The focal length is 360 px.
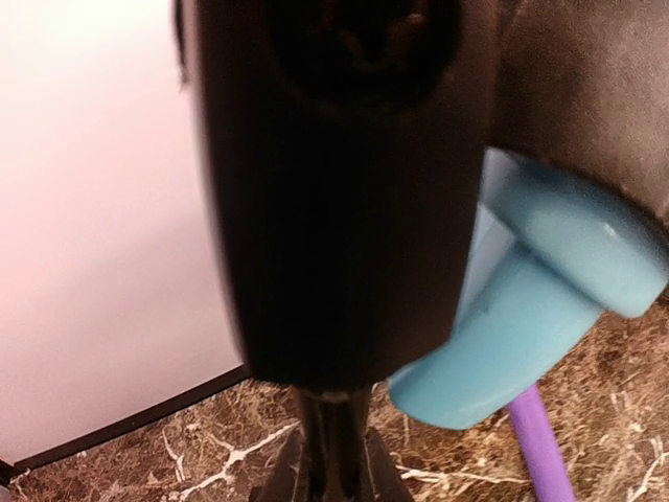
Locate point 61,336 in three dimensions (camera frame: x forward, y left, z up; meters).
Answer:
(0.287, 0.267, -0.084)

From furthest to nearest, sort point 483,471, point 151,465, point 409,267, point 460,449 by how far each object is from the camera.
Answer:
point 151,465, point 460,449, point 483,471, point 409,267

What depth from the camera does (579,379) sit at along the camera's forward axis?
31.1 cm

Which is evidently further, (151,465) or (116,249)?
(151,465)

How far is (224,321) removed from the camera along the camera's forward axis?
377 mm

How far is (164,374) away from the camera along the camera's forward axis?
1.227 ft

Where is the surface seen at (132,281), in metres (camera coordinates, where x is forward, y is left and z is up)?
(0.301, 0.180, -0.027)

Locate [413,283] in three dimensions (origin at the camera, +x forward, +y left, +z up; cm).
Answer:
(4.3, -1.1, -0.4)

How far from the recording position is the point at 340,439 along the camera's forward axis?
0.061m

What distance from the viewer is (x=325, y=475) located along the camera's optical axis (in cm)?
6.7

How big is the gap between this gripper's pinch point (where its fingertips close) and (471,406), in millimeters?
50

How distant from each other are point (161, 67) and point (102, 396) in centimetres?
36.1

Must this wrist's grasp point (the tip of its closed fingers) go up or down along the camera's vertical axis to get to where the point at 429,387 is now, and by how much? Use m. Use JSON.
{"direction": "up", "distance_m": 0.030}

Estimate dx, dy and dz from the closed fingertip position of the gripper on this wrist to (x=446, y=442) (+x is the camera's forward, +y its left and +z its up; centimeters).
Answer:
(20.8, -11.5, -13.0)

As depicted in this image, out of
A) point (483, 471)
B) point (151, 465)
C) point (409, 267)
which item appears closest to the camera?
point (409, 267)

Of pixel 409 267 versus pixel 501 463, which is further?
pixel 501 463

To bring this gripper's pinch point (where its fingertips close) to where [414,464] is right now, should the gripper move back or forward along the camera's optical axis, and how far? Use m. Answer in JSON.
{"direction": "forward", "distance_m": 0.199}

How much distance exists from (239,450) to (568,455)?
0.334 meters

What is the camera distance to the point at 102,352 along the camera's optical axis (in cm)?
32.0

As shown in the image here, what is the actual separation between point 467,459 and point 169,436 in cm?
31.9

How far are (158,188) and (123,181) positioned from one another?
3.0 centimetres

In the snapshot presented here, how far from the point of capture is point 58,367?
0.981 ft

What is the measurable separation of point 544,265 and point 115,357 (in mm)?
399

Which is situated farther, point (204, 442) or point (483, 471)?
point (204, 442)

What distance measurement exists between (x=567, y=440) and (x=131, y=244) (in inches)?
17.90

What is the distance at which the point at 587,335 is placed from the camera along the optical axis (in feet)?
1.143

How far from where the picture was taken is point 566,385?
311 mm
